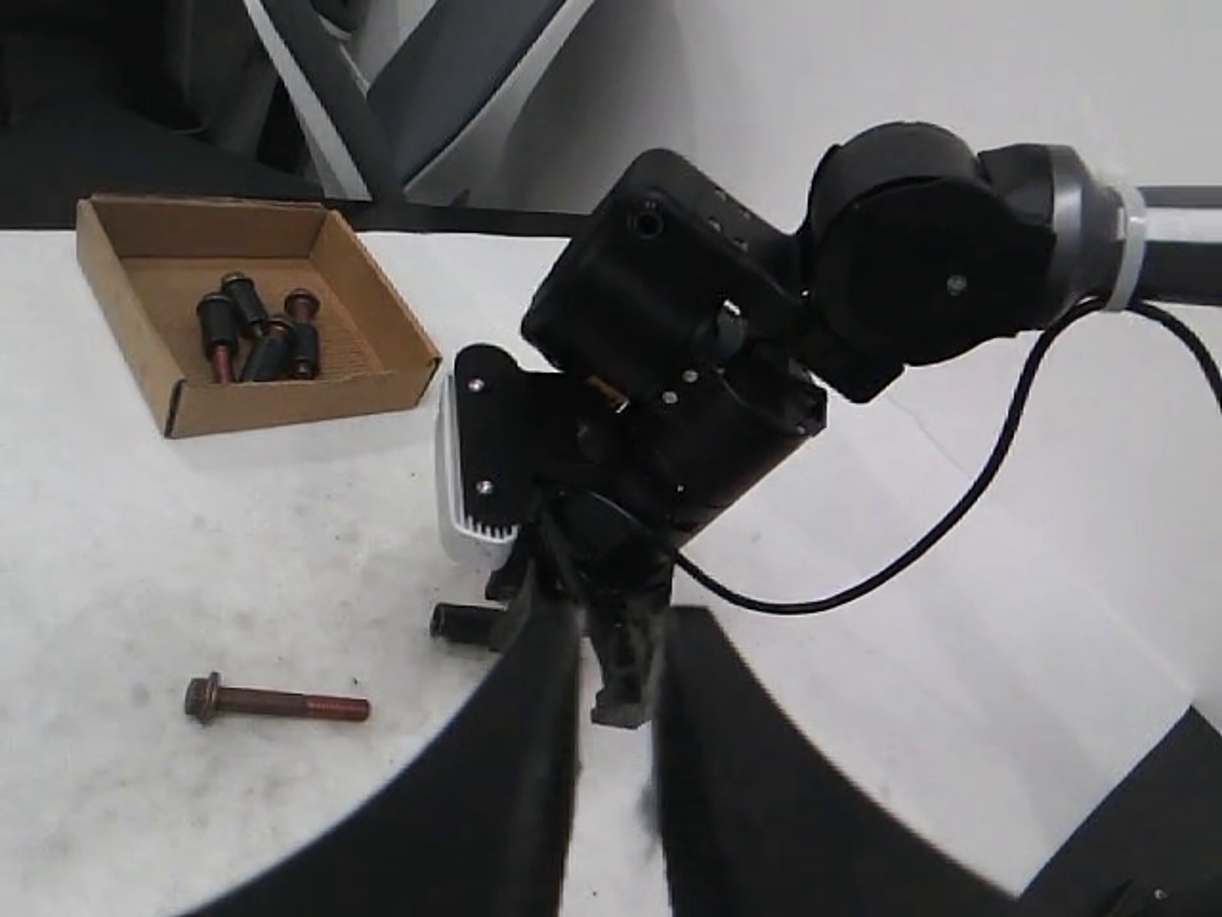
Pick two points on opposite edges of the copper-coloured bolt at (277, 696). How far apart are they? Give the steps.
Physical size ≈ 6.0 cm
Edges: (185, 698), (336, 696)
Size in pixels = √((336 - 185)² + (698 - 696)²) = 151 px
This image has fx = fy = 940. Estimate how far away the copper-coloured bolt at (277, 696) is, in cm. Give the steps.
Distance = focal length × physical size / size in pixels = 940 × 6.0 / 151 = 37.4 cm
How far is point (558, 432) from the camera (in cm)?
33.2
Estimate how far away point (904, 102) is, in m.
0.826
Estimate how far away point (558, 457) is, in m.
0.330
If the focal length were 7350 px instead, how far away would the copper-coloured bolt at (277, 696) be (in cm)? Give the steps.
Distance = focal length × physical size / size in pixels = 7350 × 6.0 / 151 = 292.1 cm
